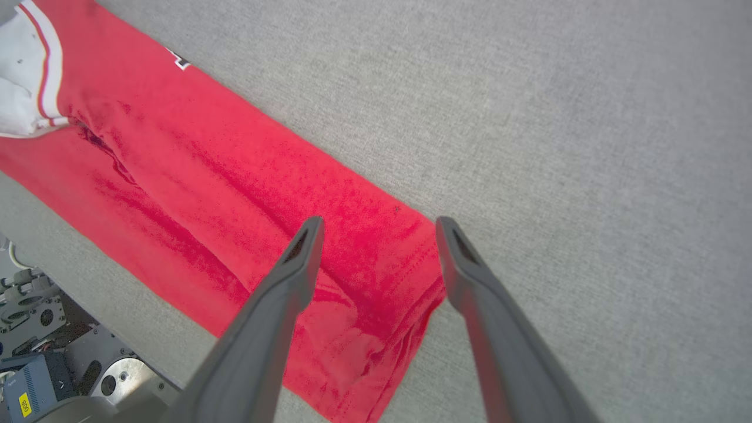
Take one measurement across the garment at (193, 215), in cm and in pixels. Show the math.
True size ≈ 13.8 cm
Endpoints: (148, 286), (262, 112)
Apparent size = sqrt((262 - 148)^2 + (286 - 112)^2) = 208 px
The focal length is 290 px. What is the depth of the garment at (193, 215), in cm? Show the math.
Depth = focal length * true size / apparent size = 290 * 13.8 / 208 = 19.2 cm
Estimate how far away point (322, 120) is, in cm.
19.7
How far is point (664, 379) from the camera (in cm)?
15.1
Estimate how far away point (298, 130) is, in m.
0.197
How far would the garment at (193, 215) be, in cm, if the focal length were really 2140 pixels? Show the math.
Depth = focal length * true size / apparent size = 2140 * 13.8 / 208 = 142.0 cm
